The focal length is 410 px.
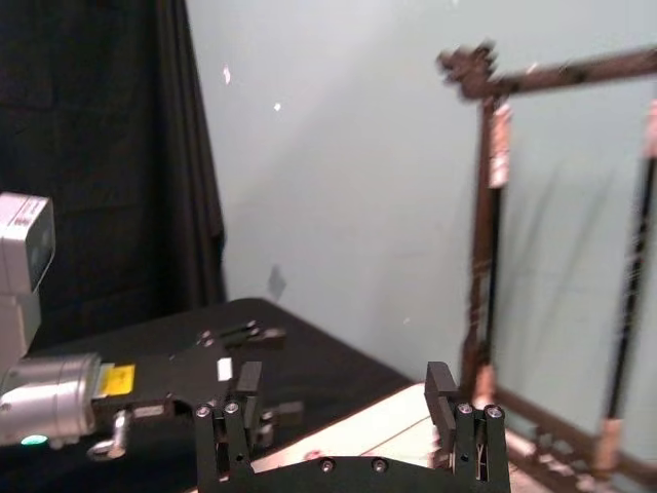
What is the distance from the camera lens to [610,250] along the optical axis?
349mm

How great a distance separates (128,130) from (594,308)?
78.9cm

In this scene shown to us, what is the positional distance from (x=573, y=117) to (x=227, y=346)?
364mm

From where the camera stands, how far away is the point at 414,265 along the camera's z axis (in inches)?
20.02

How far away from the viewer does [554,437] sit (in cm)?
28.6

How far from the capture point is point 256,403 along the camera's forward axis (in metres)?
0.144

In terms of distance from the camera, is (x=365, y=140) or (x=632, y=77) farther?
(x=365, y=140)

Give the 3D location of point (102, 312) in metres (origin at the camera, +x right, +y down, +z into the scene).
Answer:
(-0.437, 0.125, 0.768)

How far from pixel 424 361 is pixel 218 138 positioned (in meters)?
0.588

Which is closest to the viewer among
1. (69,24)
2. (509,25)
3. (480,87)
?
(480,87)

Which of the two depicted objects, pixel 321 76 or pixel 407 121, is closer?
pixel 407 121

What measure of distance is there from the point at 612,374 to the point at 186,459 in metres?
0.358

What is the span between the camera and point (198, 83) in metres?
0.806

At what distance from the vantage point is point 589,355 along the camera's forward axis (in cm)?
37.5

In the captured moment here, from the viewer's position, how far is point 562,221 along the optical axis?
1.241 feet

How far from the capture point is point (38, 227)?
8.42 inches

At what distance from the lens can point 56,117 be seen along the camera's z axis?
2.225 feet

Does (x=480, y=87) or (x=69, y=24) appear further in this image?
(x=69, y=24)

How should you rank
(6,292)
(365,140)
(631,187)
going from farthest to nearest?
1. (365,140)
2. (631,187)
3. (6,292)

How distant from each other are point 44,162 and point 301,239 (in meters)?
0.453

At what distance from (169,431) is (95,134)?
56.6 centimetres

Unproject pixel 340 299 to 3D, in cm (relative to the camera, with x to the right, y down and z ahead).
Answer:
(1.6, 7.9, 61.9)

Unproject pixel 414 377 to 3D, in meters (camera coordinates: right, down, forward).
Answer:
(0.113, 0.173, 0.538)
